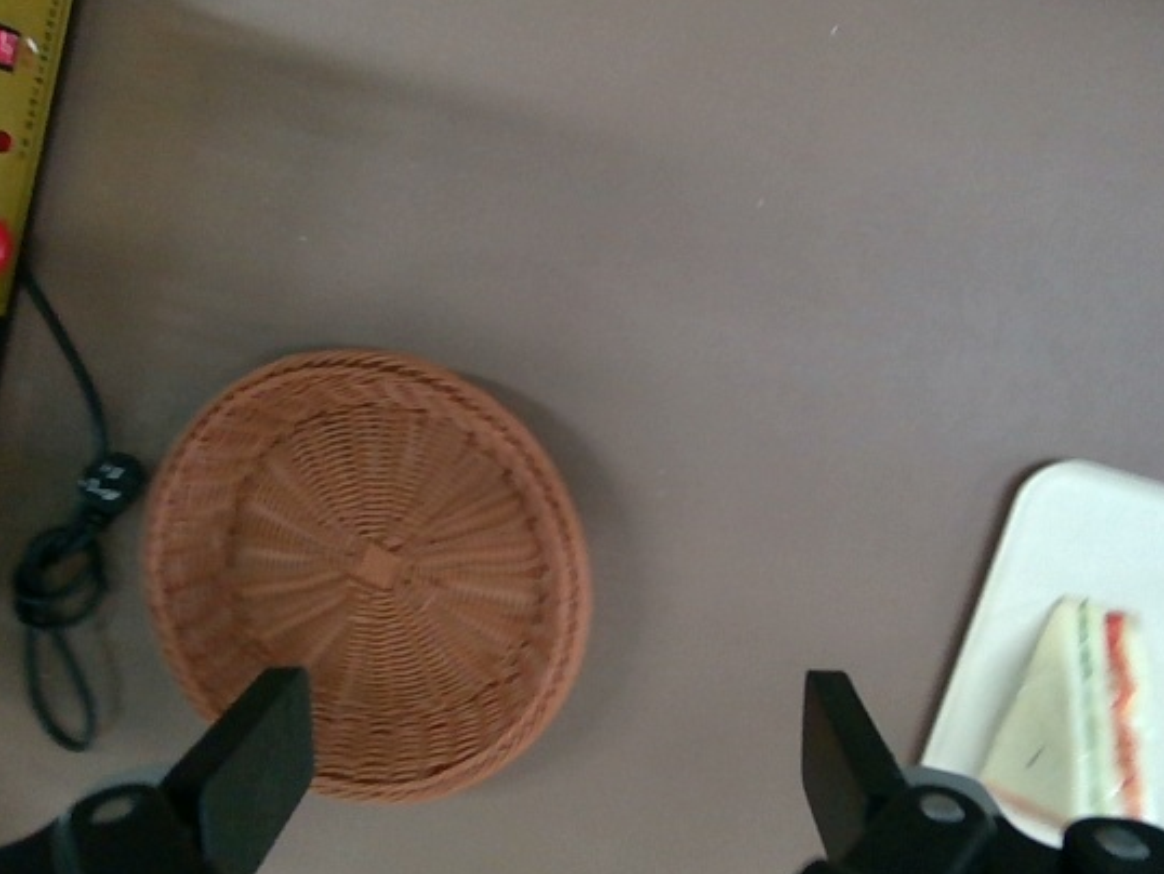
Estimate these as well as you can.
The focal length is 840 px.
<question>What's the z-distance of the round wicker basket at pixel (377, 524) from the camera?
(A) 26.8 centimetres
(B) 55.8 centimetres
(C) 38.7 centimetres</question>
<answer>(B)</answer>
